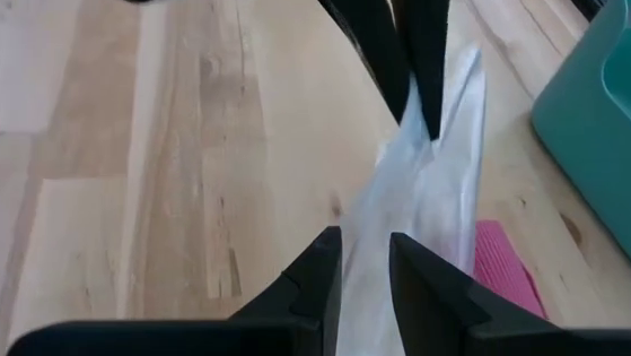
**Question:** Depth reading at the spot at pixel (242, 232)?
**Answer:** 22.1 centimeters

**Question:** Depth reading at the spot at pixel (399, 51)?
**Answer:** 10.8 centimeters

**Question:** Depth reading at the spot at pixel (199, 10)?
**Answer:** 31.9 centimeters

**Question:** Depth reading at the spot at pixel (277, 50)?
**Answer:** 31.2 centimeters

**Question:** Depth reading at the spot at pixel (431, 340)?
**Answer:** 7.1 centimeters

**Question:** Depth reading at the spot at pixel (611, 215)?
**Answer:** 26.4 centimeters

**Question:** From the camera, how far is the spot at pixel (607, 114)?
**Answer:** 24.5 centimeters

